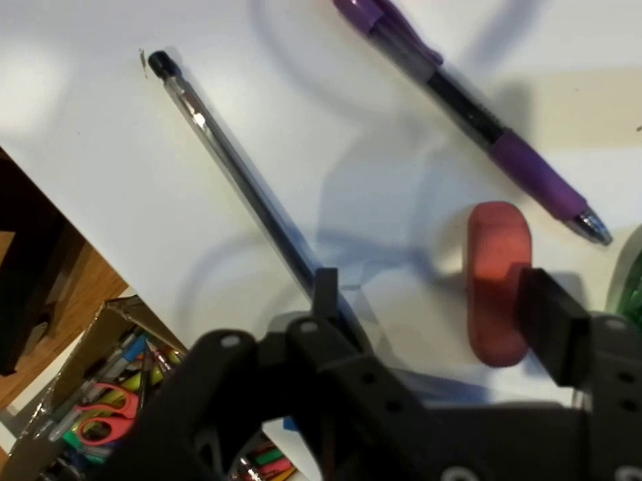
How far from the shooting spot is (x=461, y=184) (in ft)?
0.601

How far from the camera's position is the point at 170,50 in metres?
0.192

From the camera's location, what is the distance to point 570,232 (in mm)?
180

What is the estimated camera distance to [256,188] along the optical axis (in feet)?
0.617

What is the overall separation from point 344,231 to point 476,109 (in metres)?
0.066

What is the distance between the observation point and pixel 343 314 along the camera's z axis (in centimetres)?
18.3

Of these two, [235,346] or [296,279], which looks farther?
[296,279]

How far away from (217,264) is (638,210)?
15.9cm

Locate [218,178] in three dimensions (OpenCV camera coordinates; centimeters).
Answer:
(-3.9, -2.4, 19.1)

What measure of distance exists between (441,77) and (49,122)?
151 millimetres

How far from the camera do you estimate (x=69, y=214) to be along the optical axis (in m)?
0.195

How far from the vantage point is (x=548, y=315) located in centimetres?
13.8

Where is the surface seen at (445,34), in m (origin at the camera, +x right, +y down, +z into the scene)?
(0.047, -0.077, 0.183)

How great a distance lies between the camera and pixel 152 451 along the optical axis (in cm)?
8.4

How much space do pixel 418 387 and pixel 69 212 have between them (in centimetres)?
15.1

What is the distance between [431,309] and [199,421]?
4.49 inches

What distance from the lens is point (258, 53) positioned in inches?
7.45

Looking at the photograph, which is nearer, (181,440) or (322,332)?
(181,440)

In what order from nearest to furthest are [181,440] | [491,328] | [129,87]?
[181,440]
[491,328]
[129,87]

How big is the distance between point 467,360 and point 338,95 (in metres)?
0.112

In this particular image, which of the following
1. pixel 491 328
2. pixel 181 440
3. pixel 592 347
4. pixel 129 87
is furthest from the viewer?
pixel 129 87

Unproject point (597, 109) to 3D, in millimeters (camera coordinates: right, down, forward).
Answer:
(102, -49, 178)

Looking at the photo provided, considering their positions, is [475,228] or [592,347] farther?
[475,228]
